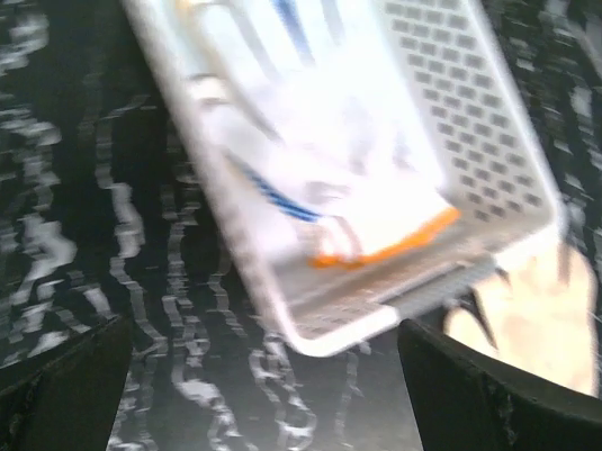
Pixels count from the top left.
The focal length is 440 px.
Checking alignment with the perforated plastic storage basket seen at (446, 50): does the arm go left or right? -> Right
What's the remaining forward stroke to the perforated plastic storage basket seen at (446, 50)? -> Approx. 250 mm
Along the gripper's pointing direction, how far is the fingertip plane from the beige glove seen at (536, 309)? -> Approx. 136 mm
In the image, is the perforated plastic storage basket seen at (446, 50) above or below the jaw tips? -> Above
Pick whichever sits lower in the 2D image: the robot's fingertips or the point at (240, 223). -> The robot's fingertips
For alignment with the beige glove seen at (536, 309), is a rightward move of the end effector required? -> Yes
